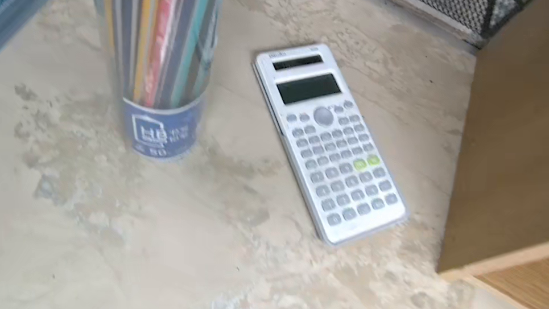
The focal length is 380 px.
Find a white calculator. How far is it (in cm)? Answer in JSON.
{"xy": [341, 172], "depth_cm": 31.2}
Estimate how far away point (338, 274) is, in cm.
29.4
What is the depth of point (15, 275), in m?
0.24
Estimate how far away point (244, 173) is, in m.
0.31
